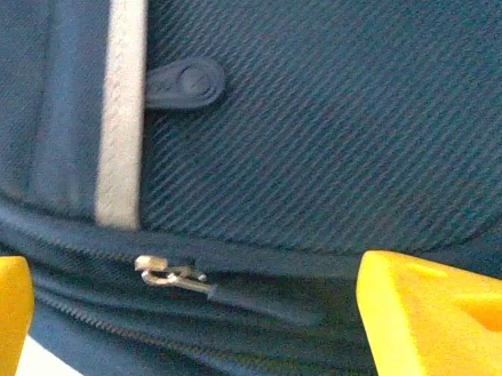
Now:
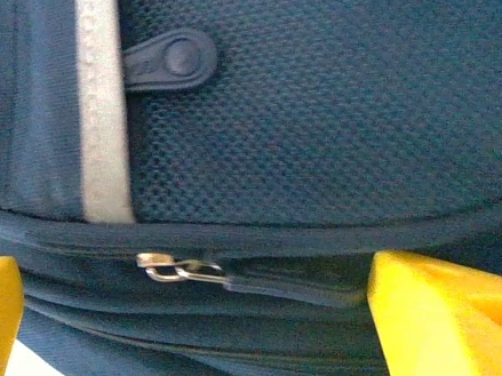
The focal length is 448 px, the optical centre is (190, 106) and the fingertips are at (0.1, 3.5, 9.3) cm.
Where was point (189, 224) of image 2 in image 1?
[185, 235]
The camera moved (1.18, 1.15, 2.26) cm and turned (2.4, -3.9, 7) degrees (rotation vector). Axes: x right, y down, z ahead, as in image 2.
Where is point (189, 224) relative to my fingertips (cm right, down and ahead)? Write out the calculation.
Match in image 1: (185, 235)
Lens distortion: small
Corrected for the turn = (185, 235) rotated by (-2.4, 3.9, -7) degrees = (233, 254)
Shift in x = 233 - 189 = 44 px
Pixels from centre = 233 - 190 = 43 px
Depth = (focal length × move right - pixels from centre × move ahead) / shift = (448 × 1.18 - 43 × 2.26) / 44 = (528.64 - 97.18) / 44 = 431.46 / 44 = 9.8 cm
Right of the camera = (x - centre x) × depth / focal length = (189 - 190) × 9.8 / 448 = 0.0 cm
Down from the camera = (y - centre y) × depth / focal length = (224 - 106) × 9.8 / 448 = 2.6 cm
From the fingertips = (right, down, depth) - fingertips = (0.0, 2.6, 9.8) - (0.1, 3.5, 9.3) = (-0.1, -0.9, 0.5) cm
Between the fingers? maybe
